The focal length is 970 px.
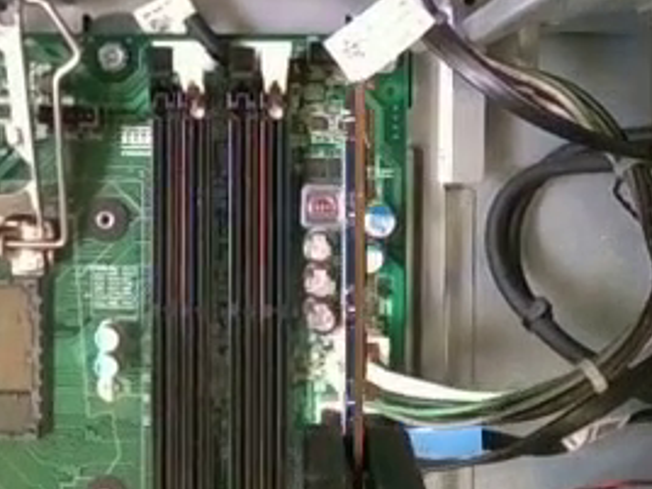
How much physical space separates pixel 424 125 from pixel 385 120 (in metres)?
0.014

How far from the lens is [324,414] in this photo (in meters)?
0.255

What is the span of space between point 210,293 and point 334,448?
105mm

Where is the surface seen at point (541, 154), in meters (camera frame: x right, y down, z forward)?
(0.061, -0.026, 0.273)

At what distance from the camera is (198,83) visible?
242 millimetres

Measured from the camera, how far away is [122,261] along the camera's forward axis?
0.258 metres

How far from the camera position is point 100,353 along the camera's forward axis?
260mm

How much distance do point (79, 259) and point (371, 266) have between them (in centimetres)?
7.8

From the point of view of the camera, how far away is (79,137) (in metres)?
0.254

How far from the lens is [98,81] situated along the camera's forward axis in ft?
0.829

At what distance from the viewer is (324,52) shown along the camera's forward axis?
0.832ft

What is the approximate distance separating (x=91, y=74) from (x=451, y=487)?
153 mm

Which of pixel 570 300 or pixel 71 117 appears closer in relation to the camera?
pixel 71 117

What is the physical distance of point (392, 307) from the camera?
0.263 metres

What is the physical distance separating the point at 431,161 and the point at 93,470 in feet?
0.409

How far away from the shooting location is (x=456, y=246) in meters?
0.273

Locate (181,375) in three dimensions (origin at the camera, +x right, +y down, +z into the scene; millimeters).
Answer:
(-38, 34, 256)

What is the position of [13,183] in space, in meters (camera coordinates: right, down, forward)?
(-0.084, -0.016, 0.254)

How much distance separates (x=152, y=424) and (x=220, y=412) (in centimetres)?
1.8

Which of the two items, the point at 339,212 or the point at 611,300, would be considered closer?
the point at 339,212
